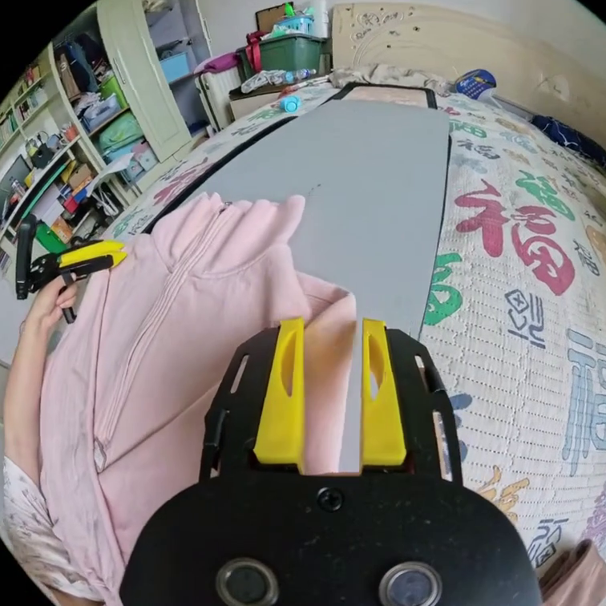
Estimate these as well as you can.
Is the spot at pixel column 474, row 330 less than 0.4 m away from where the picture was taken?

yes

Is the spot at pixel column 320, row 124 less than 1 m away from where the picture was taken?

yes

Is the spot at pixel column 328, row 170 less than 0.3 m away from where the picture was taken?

no

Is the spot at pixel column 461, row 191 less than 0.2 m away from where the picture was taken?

no

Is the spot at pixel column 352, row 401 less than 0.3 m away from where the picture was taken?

yes

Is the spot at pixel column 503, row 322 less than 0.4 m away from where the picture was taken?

yes

